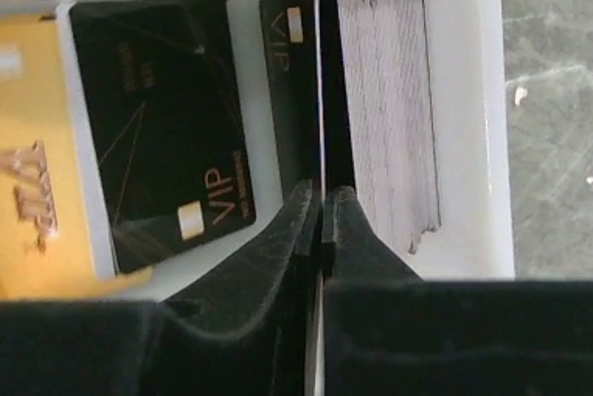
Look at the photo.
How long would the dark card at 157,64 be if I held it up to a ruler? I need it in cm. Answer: Approximately 8.2 cm.
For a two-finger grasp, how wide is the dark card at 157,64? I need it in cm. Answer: Approximately 5.1 cm.
